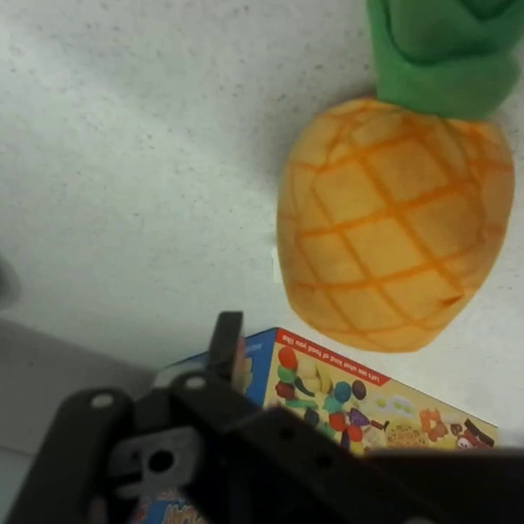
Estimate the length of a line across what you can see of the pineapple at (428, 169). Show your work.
Real size: about 7.5 cm
Opposite edges: (294, 144), (515, 186)
Size in pixels = sqrt((515 - 294)^2 + (186 - 144)^2) = 225 px
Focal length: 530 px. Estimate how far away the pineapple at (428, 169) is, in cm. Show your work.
Depth = focal length * real size / size in pixels = 530 * 7.5 / 225 = 17.7 cm
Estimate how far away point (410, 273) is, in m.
0.167
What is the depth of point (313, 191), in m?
0.174
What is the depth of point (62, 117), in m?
0.231
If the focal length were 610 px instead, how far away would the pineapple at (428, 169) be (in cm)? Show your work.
Depth = focal length * real size / size in pixels = 610 * 7.5 / 225 = 20.3 cm
